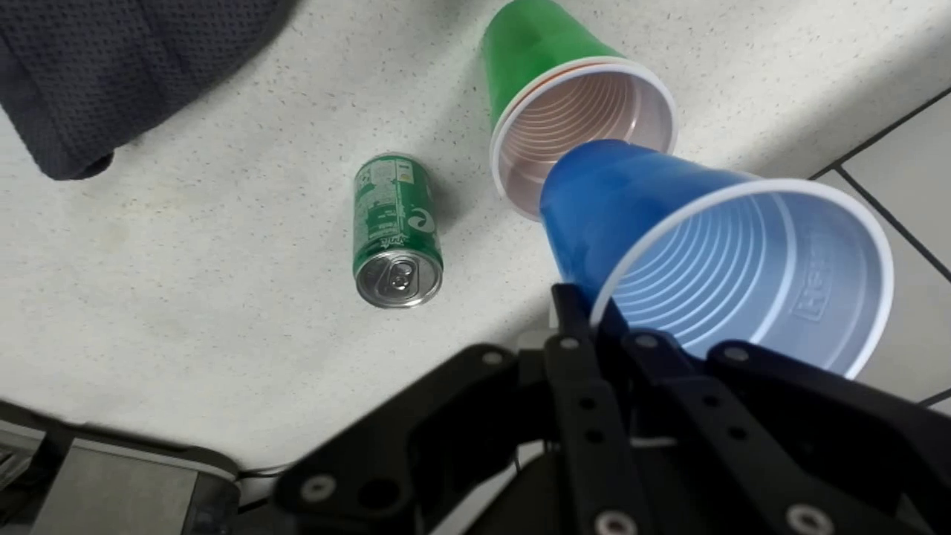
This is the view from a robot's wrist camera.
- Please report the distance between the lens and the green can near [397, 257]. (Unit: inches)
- Around 13.1 in.
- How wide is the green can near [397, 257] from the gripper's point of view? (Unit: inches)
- Around 2.1 in.
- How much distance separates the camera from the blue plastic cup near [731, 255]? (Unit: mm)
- Around 201 mm.
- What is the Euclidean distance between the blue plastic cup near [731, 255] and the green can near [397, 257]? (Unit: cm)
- Around 19.4 cm.
